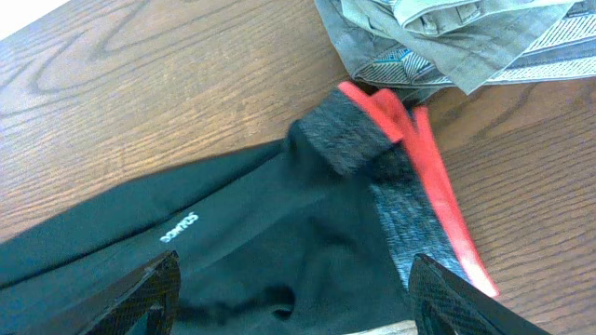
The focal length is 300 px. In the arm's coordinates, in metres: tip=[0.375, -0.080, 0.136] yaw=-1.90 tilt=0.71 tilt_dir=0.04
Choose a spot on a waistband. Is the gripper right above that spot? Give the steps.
Waistband: pixel (438, 177)
Spot straight below the gripper: (351, 254)
Error right in the image ≈ 0.061 m
Error up in the image ≈ 0.051 m
Image right, in the arm's axes = (cos(yaw), sin(yaw)) = (cos(-1.90), sin(-1.90)) = (-0.323, -0.946)
Image up, in the arm's axes = (-sin(yaw), cos(yaw)) = (0.946, -0.323)
Move = error right × image right + error up × image up = 0.061 × (-0.323, -0.946) + 0.051 × (0.946, -0.323) = (0.029, -0.074) m
Goal = tip + move = (0.375, -0.080) + (0.029, -0.074) = (0.404, -0.154) m
Length of the move = √(0.029² + (-0.074)²) = 0.079 m
Lined up (within 0.02 m)? 0.079 ≥ 0.02, so no
